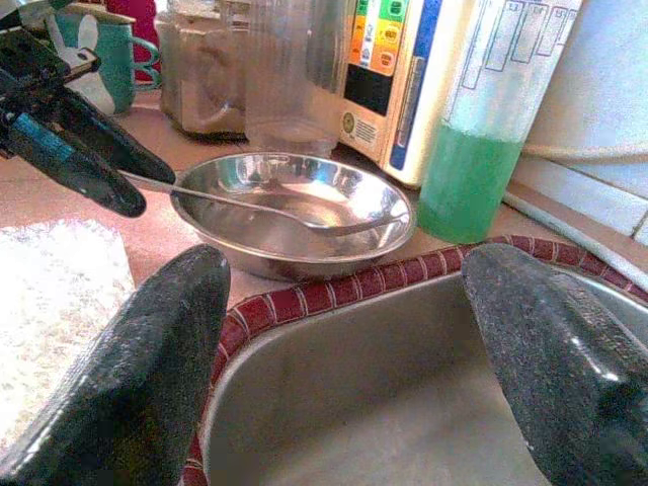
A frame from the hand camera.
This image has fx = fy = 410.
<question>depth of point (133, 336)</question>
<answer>62 millimetres.</answer>
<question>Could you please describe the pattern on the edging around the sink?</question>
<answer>Dark red blocks separated by pale lines</answer>
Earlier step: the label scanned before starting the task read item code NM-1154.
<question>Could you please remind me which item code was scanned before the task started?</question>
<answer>The item code scanned was NM-1154.</answer>
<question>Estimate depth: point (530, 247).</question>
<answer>338 millimetres.</answer>
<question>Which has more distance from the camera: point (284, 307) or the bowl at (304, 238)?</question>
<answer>The bowl at (304, 238).</answer>
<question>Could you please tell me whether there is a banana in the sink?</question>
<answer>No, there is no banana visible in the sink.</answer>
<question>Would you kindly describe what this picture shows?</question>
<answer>A gripper's dark fingers frame a metal sink, while another dark gripper at the left holds a long spoon over a shiny metal bowl on a counter with a green-filled bottle and other containers nearby.</answer>
